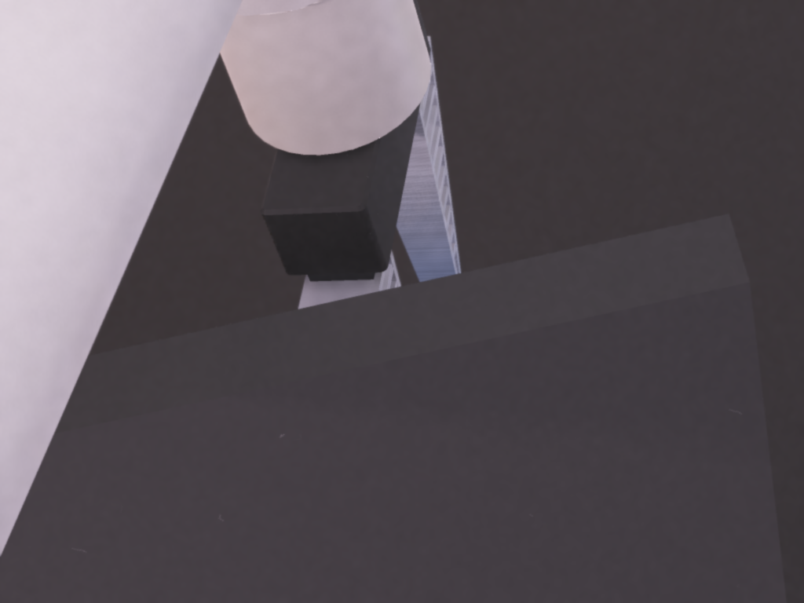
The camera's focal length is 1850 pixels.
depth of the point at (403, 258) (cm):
233
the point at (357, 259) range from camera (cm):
59
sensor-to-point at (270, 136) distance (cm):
59
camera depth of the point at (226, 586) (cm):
45
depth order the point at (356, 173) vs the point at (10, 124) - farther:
point at (356, 173)
